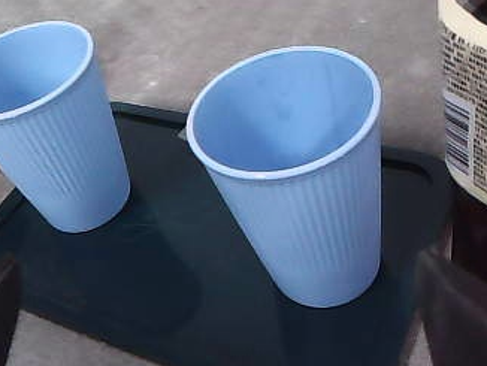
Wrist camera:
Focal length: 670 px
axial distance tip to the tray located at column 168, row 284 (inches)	7.9
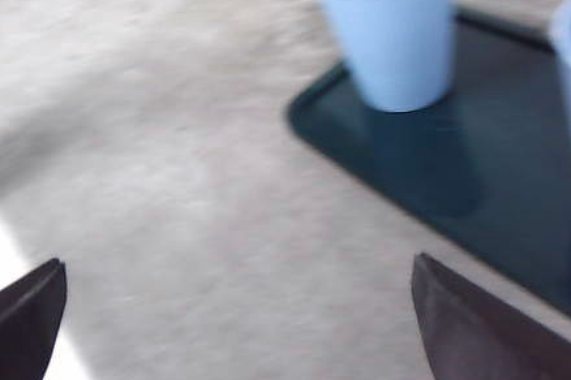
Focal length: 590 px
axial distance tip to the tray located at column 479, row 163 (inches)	8.1
